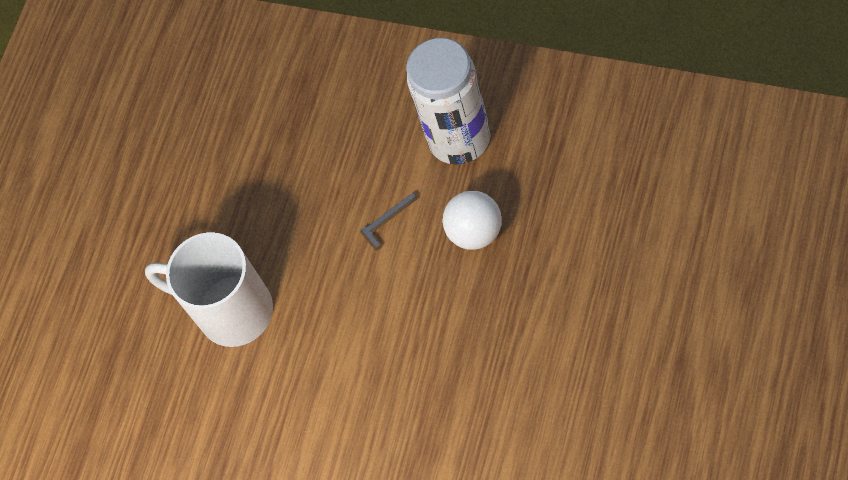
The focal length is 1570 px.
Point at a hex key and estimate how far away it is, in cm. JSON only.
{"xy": [385, 219], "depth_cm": 154.8}
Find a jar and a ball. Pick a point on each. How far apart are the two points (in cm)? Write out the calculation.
Jar: at (448, 100), depth: about 144.8 cm
Ball: at (472, 220), depth: about 148.2 cm
Difference across the image: about 11.3 cm
Depth difference = 148.2 - 144.8 = 3.4 cm
Distance = sqrt(difference across the image^2 + depth difference^2) = sqrt(11.3^2 + 3.4^2) = 11.8 cm
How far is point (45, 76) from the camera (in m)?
1.687
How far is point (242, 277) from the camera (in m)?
1.439
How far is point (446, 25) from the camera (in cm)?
249.5
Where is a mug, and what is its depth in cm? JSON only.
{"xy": [211, 281], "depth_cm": 154.4}
